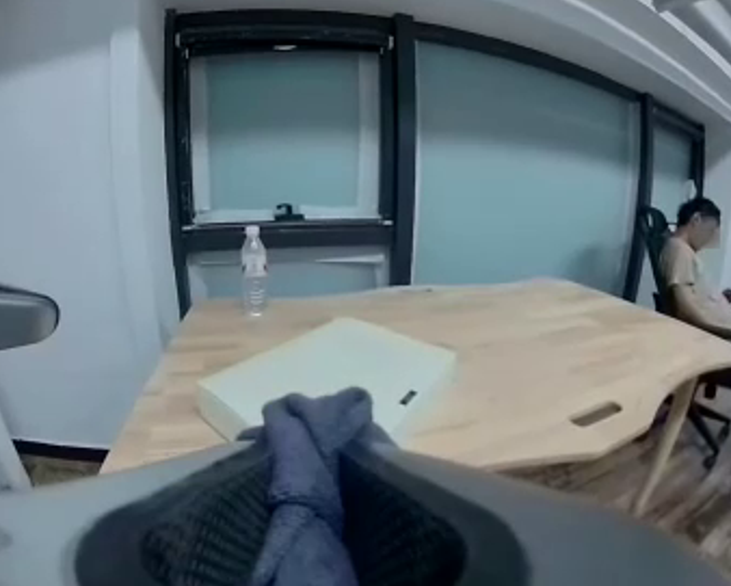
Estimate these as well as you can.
The spot at pixel (191, 81) lies at a distance from the dark blue cloth at (303, 528) of about 145.7 centimeters.
The spot at pixel (427, 230) lies at a distance from the spot at pixel (284, 98) of about 83.6 centimeters.
The spot at pixel (217, 215) lies at a distance from the spot at pixel (130, 379) of about 72.1 centimeters.
